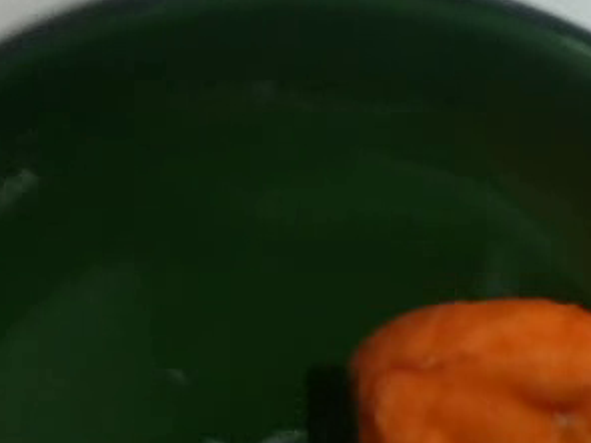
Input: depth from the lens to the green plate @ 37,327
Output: The depth is 24.2 centimeters.
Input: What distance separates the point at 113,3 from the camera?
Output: 22.7 centimeters from the camera.
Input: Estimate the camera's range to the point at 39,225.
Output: Its depth is about 24.0 centimeters.
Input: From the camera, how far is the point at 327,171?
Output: The depth is 24.4 centimeters.
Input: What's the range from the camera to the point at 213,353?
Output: I'd estimate 23.9 centimeters.
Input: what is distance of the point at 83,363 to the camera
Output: It's 24.0 centimeters away.
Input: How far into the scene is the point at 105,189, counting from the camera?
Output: It's roughly 24.2 centimeters from the lens.
